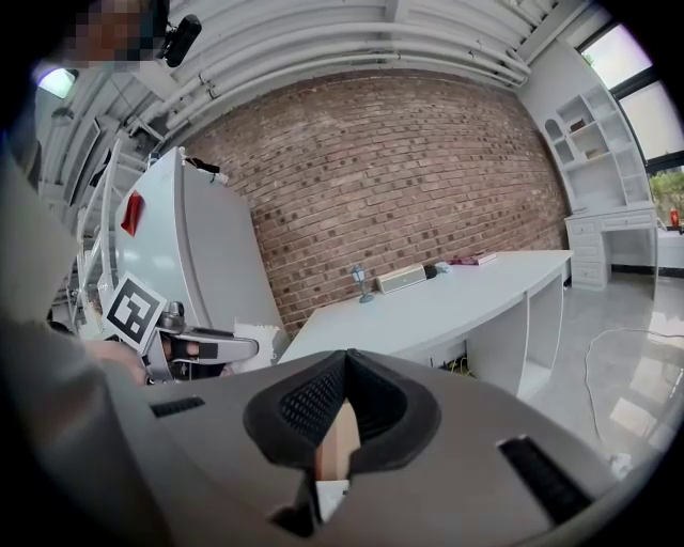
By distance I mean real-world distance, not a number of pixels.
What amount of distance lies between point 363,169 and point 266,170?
2.057 feet

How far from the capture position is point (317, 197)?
90.1 cm

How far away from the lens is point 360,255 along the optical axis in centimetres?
92.5

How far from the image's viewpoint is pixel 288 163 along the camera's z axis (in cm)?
88.5

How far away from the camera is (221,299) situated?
18.17 inches

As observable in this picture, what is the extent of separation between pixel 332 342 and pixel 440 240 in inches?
34.71

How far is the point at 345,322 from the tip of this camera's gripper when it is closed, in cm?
52.3

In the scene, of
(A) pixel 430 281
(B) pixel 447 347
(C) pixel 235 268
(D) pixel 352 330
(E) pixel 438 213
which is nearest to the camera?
(D) pixel 352 330

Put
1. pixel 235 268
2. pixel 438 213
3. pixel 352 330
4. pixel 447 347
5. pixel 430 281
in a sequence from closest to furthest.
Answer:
1. pixel 352 330
2. pixel 235 268
3. pixel 430 281
4. pixel 447 347
5. pixel 438 213

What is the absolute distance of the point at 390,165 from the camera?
88.7 centimetres

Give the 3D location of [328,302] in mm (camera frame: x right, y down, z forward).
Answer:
(-103, 176, 945)

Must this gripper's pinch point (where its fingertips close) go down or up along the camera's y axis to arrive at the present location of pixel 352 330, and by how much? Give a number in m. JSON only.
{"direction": "down", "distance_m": 0.137}

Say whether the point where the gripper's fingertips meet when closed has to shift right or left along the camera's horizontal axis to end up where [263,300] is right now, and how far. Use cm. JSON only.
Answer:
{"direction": "left", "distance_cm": 40.7}

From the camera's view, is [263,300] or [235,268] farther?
[263,300]

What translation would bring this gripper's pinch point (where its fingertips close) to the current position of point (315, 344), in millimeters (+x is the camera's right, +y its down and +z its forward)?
(-90, 176, 384)

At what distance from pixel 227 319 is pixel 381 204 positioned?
0.940 m

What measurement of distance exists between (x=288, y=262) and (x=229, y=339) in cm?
80.2

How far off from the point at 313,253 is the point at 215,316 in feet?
2.000

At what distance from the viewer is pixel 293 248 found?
921mm

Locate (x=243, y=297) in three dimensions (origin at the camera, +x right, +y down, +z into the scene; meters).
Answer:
(-0.419, 0.099, 0.591)

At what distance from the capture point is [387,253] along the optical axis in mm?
925

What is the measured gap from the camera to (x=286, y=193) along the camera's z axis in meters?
0.898

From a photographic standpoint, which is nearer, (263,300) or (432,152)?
(263,300)

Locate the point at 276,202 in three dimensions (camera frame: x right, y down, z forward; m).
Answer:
(-0.428, -0.436, 0.902)

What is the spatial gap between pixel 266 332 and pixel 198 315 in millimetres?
315

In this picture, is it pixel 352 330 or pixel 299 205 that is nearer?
pixel 352 330

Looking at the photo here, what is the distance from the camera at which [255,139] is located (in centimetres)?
87.0
